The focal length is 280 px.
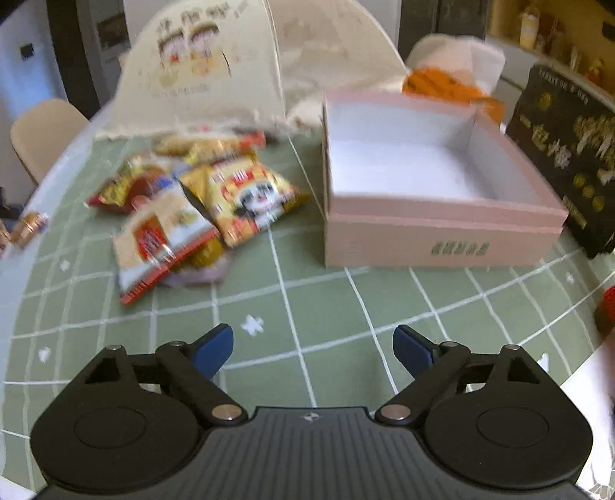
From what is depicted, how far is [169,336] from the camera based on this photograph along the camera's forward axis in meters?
0.172

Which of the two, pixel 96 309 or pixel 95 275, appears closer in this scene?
pixel 96 309

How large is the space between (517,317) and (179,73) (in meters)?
0.534

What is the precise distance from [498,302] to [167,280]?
253 mm

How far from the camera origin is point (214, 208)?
21.9 centimetres

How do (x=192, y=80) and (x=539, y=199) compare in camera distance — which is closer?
(x=539, y=199)

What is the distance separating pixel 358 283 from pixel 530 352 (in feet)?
0.467

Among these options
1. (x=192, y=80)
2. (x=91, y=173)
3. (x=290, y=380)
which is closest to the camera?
(x=290, y=380)

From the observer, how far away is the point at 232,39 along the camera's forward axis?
325 millimetres

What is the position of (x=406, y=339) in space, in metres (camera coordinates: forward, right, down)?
(0.112, 0.040, 0.034)

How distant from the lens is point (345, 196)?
0.517ft

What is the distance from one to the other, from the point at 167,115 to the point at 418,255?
0.424 meters

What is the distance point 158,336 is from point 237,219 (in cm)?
10.6

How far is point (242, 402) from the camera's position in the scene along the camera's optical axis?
146 mm

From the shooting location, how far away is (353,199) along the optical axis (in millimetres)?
159

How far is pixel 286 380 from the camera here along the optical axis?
15.5 centimetres

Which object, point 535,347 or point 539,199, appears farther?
point 539,199

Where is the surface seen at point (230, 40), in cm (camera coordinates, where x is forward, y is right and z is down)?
(32.6, -12.2, -32.9)

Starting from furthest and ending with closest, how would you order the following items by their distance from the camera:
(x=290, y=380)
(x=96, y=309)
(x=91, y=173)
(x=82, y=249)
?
(x=91, y=173), (x=82, y=249), (x=96, y=309), (x=290, y=380)

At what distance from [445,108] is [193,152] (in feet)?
0.969

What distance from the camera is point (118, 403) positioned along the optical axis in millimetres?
49

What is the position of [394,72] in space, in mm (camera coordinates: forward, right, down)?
(512, 182, -408)

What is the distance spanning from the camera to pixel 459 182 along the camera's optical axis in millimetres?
277
